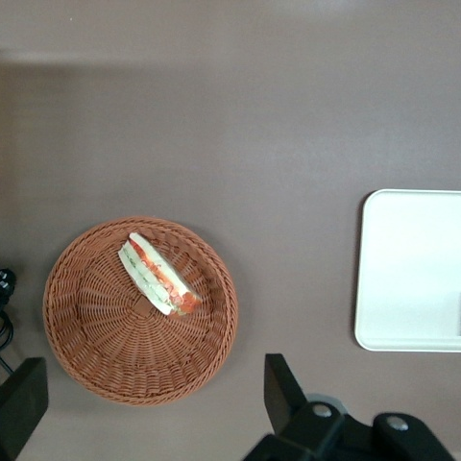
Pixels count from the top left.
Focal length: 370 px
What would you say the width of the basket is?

11.4 in

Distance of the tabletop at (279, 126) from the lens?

22.9 in

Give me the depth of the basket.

23.6 in

